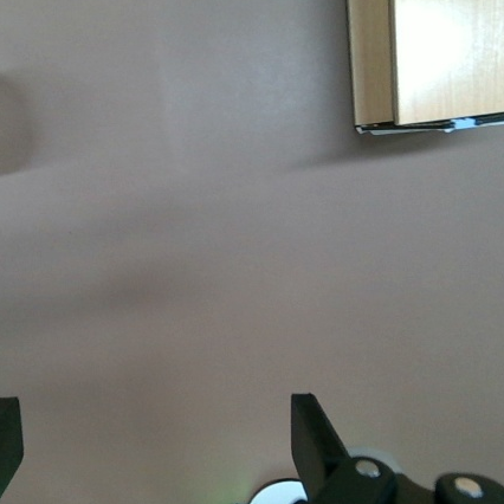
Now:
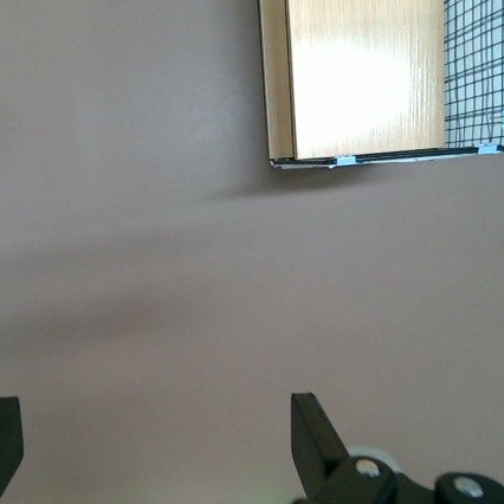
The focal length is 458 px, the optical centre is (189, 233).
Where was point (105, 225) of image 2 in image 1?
[193, 197]
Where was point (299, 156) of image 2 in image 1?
[401, 121]
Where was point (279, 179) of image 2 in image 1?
[364, 145]
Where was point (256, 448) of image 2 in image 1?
[340, 410]
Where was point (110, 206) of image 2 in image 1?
[197, 178]
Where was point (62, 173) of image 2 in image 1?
[149, 147]
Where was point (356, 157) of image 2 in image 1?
[473, 120]
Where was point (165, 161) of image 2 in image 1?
[250, 132]
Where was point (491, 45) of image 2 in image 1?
out of view
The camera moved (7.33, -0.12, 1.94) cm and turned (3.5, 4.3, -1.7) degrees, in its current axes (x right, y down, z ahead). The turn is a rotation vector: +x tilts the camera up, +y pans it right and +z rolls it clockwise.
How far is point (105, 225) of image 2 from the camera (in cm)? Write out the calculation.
Match in image 1: (193, 197)
Lens distortion: small
With the camera's turn undone = (193, 197) rotated by (-3.5, -4.3, 1.7) degrees = (159, 225)
Parallax in x = 159 − 105 = 54 px
Pixels from centre = 159 − 189 = -30 px
Depth = (focal length × move right − pixels from centre × move ahead) ÷ parallax = (458 × 7.33 − (-30) × 1.94) ÷ 54 = (3357.14 − (-58.2)) ÷ 54 = 3415.34 ÷ 54 = 63.2 cm
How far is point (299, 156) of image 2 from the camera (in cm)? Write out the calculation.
Match in image 1: (401, 121)
Lens distortion: small
With the camera's turn undone = (401, 121) rotated by (-3.5, -4.3, 1.7) degrees = (361, 159)
Parallax in x = 361 − 299 = 62 px
Pixels from centre = 361 − 189 = 172 px
Depth = (focal length × move right − pixels from centre × move ahead) ÷ parallax = (458 × 7.33 − 172 × 1.94) ÷ 62 = (3357.14 − 333.68) ÷ 62 = 3023.46 ÷ 62 = 48.8 cm
